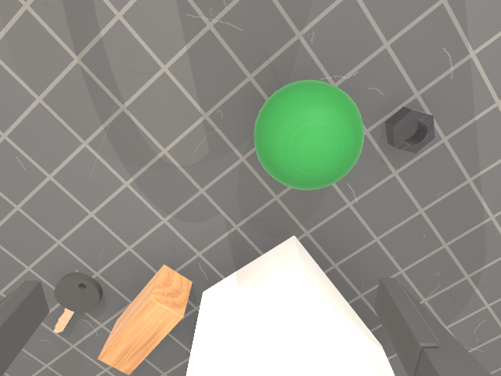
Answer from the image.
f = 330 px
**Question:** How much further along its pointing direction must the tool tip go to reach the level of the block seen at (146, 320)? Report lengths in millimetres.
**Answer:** Approx. 32 millimetres.

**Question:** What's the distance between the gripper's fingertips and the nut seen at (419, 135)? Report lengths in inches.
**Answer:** I estimate 4.1 inches.

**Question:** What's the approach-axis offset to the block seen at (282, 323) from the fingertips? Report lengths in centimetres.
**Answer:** The block seen at (282, 323): 0.7 centimetres.

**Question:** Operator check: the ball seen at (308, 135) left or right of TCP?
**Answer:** Right for the ball seen at (308, 135).

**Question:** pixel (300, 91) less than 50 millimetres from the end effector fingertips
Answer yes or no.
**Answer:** No

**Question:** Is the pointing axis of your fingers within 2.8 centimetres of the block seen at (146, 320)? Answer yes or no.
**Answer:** No

